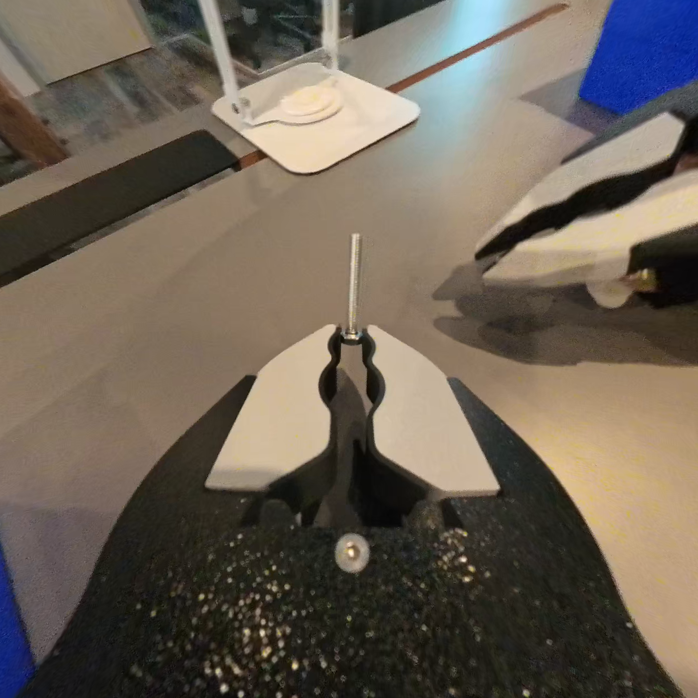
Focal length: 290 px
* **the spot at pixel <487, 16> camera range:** 43.7 centimeters
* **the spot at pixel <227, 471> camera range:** 6.7 centimeters
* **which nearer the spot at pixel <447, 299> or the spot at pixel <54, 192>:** the spot at pixel <447, 299>
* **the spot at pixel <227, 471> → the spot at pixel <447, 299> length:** 17.8 centimeters
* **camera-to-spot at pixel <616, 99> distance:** 28.1 centimeters
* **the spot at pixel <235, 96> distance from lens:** 30.6 centimeters
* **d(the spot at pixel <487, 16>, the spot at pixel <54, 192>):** 62.9 centimeters
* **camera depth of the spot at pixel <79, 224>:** 28.2 centimeters
